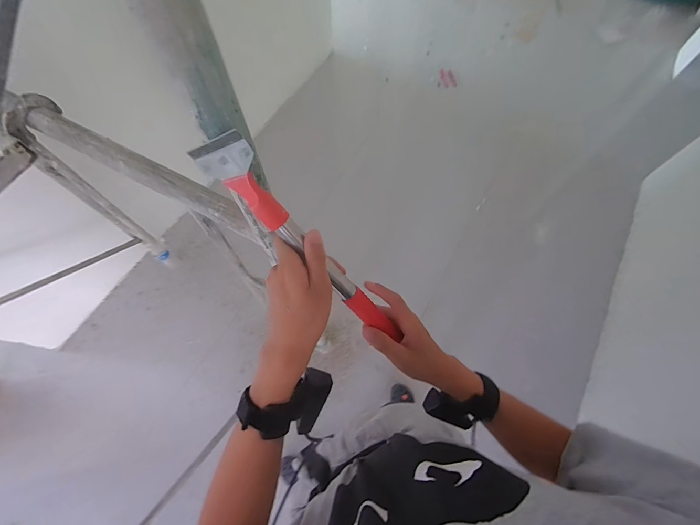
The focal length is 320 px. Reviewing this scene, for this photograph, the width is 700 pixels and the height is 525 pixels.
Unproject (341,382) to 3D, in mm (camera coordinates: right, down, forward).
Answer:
(-40, 591, 1598)

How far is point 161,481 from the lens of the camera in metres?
1.93

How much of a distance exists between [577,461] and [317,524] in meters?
0.32

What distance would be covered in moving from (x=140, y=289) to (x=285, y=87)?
6.017 ft

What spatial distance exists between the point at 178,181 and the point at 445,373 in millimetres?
487

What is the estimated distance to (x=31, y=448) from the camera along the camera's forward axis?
1.65 meters

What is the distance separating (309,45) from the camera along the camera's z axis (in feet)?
7.68

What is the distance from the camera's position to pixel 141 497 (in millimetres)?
1869

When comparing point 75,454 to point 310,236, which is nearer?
point 310,236

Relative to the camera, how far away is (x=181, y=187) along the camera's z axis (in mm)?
507

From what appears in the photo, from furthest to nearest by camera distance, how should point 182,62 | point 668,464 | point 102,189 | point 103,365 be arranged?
point 103,365 → point 102,189 → point 668,464 → point 182,62

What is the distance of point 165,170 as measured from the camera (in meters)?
0.53

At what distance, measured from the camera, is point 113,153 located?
534 mm

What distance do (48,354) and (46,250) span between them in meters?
0.77

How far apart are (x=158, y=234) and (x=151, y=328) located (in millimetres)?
517

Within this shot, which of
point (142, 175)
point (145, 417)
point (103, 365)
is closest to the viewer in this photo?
point (142, 175)

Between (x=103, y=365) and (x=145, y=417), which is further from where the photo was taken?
(x=145, y=417)

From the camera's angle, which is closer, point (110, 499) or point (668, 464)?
point (668, 464)

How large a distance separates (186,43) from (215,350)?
1860mm

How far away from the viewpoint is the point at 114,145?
53.6 centimetres

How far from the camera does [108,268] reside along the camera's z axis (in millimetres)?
1661

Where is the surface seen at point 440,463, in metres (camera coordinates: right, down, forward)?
(0.099, 0.219, 0.354)

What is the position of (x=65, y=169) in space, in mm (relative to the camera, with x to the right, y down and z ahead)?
(-784, -255, 894)
